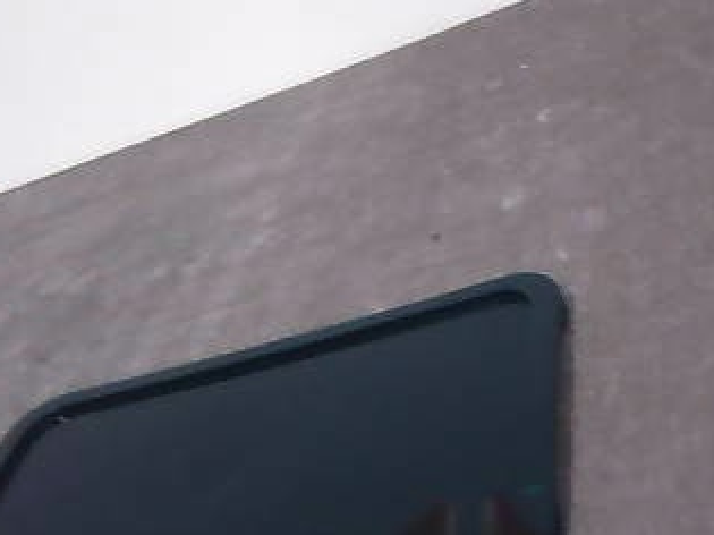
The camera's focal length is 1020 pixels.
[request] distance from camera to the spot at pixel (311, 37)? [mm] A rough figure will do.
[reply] That's 747 millimetres.
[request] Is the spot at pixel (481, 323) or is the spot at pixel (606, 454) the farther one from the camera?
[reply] The spot at pixel (481, 323) is the farther one.
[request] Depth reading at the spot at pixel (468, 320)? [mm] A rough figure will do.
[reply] 406 millimetres, roughly.
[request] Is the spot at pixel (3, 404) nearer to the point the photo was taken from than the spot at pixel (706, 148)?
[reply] No.
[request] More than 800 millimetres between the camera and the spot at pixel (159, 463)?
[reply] No.
